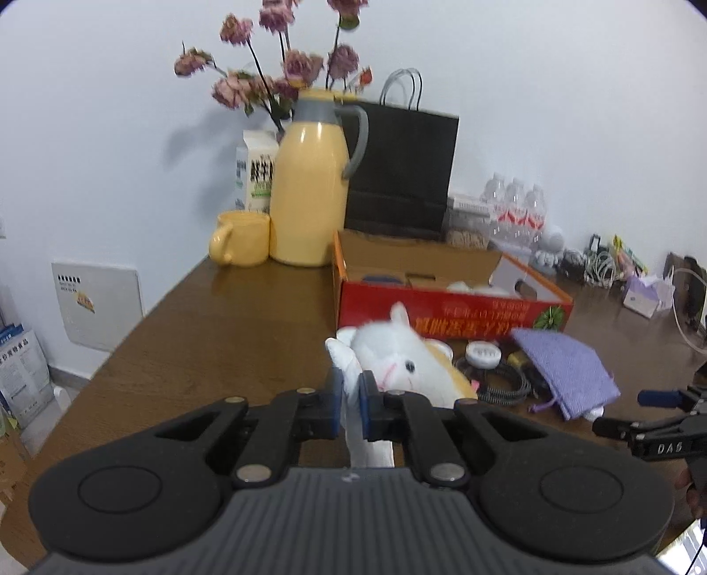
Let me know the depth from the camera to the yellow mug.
~52.5 cm
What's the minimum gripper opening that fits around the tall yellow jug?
~13.4 cm
